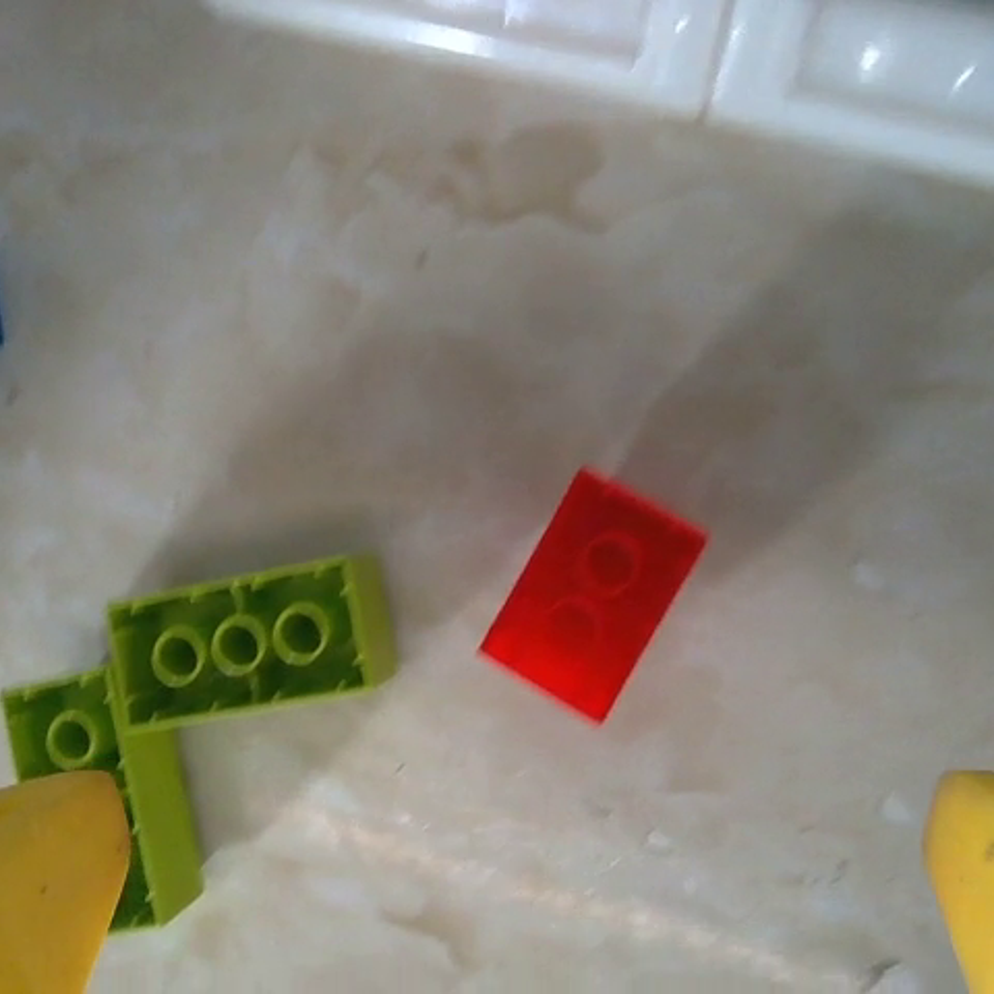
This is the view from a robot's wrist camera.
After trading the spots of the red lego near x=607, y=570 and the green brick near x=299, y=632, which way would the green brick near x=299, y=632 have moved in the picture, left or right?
right
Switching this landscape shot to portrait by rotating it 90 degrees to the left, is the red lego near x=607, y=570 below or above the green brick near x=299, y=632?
above
